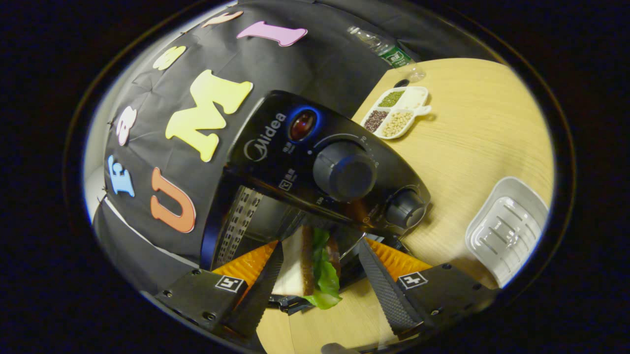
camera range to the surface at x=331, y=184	80 millimeters
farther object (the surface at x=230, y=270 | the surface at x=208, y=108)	the surface at x=208, y=108
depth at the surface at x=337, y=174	78 millimeters
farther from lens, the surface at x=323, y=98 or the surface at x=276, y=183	the surface at x=323, y=98
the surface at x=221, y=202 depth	84 millimeters
